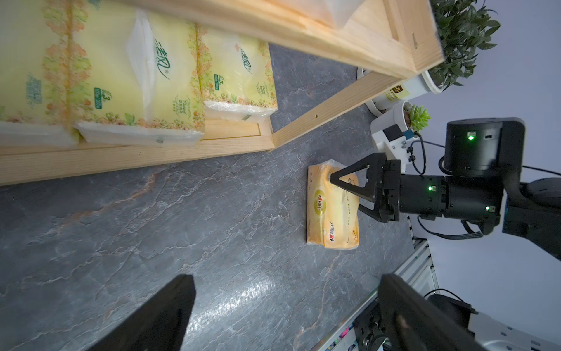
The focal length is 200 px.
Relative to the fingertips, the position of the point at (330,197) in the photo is higher.
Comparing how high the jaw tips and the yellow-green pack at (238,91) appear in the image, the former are lower.
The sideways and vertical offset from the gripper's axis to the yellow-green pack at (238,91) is 5.1 cm left and 6.4 cm up.
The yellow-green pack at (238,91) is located 19.6 cm from the end effector's fingertips.
